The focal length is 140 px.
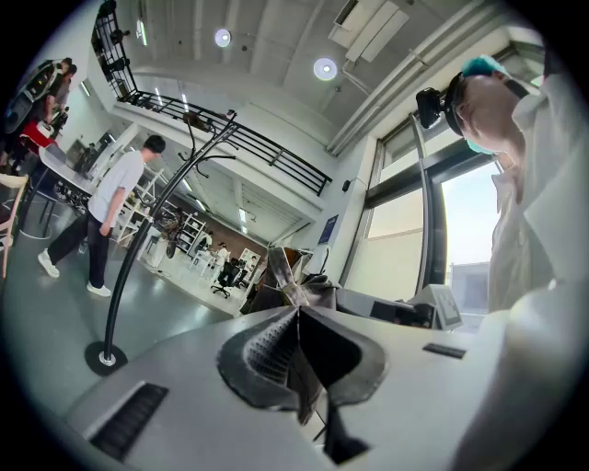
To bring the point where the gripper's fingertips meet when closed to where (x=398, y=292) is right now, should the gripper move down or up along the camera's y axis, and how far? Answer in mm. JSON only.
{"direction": "down", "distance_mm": 412}

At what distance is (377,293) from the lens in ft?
3.732

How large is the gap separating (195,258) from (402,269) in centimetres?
586.2

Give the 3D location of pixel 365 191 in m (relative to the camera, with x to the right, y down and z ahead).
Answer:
(1.089, -0.718, 2.011)

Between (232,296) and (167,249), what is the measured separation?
238.5 centimetres

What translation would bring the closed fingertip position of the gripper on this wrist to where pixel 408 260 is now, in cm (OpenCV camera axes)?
(96.5, 15.5, 91.0)

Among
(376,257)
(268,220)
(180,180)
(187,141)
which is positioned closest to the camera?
(180,180)

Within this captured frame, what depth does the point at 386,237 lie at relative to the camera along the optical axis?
4.516 feet

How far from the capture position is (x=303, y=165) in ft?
10.716

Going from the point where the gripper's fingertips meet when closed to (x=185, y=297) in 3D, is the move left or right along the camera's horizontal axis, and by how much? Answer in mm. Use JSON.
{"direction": "left", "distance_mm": 2281}

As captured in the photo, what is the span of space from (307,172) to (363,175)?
1.519m

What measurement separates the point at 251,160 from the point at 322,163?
1933mm

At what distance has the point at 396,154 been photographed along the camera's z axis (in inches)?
81.63

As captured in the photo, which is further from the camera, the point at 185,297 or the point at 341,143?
the point at 341,143

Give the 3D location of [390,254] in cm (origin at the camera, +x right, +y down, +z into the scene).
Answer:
(93.7, 17.4, 123.3)

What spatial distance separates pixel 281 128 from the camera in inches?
132.69

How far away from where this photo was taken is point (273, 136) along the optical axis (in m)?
3.212

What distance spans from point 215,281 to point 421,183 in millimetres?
5858

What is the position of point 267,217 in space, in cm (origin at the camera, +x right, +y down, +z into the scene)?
(-98.9, -65.4, 456.5)

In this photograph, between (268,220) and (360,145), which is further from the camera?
(268,220)

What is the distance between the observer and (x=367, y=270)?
1.398 metres

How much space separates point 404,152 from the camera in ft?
6.099

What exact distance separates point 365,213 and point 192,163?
2.011m

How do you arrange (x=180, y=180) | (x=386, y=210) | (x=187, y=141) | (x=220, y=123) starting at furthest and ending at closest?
(x=220, y=123)
(x=187, y=141)
(x=386, y=210)
(x=180, y=180)

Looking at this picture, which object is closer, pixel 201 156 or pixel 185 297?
pixel 201 156

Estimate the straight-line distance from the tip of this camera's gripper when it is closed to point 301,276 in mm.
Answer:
1322

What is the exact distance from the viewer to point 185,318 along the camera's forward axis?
162.1cm
